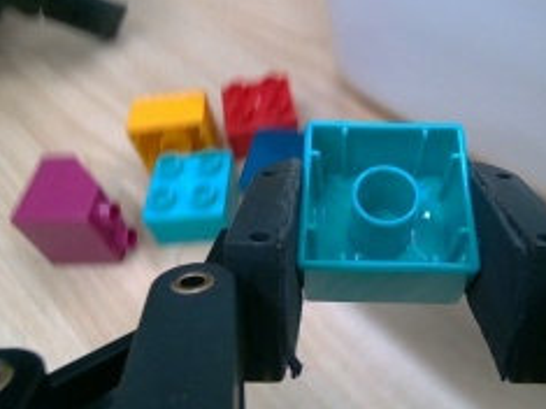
Before I do anything, I need to know how wide the magenta brick at (70, 212) is.

4.2 cm.

camera to the magenta brick at (70, 212) distance pls

17.7 cm.

How far back from the lens is the yellow brick at (170, 124)?

20.3 cm.

Estimate the distance from the camera to the light blue brick at (189, 194).

19.4 cm.

What's the depth to the red brick at (261, 108)?

22.2 cm.

